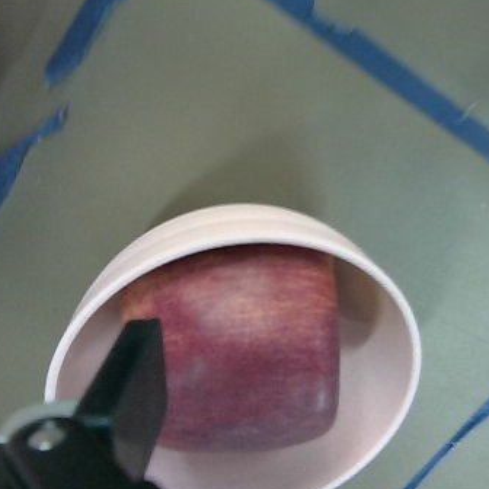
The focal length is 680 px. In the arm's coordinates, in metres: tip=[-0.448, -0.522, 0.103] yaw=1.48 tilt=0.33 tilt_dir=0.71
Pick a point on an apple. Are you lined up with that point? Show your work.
Apple: at (245, 310)
Spot straight below the gripper: (323, 240)
Gap right in the image ≈ -0.025 m
Gap up in the image ≈ -0.013 m
Image right, in the arm's axes = (cos(yaw), sin(yaw)) = (cos(1.48), sin(1.48)) = (0.091, 0.996)
Image up, in the arm's axes = (-sin(yaw), cos(yaw)) = (-0.996, 0.091)
Move = gap right × image right + gap up × image up = -0.025 × (0.091, 0.996) + (-0.013) × (-0.996, 0.091) = (0.011, -0.026) m
New position = tip + move = (-0.448, -0.522) + (0.011, -0.026) = (-0.437, -0.548) m
Length of the move = √(0.011² + (-0.026)²) = 0.028 m
Lined up (within 0.02 m)? 0.028 ≥ 0.02, so no
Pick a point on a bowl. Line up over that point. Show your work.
Bowl: at (242, 485)
Spot straight below the gripper: (323, 240)
Gap right in the image ≈ -0.030 m
Gap up in the image ≈ -0.110 m
Image right, in the arm's axes = (cos(yaw), sin(yaw)) = (cos(1.48), sin(1.48)) = (0.091, 0.996)
Image up, in the arm's axes = (-sin(yaw), cos(yaw)) = (-0.996, 0.091)
Move = gap right × image right + gap up × image up = -0.030 × (0.091, 0.996) + (-0.110) × (-0.996, 0.091) = (0.107, -0.040) m
New position = tip + move = (-0.448, -0.522) + (0.107, -0.040) = (-0.341, -0.562) m
Length of the move = √(0.107² + (-0.040)²) = 0.114 m
Lined up before moving (within 0.02 m)? 0.114 ≥ 0.02, so no
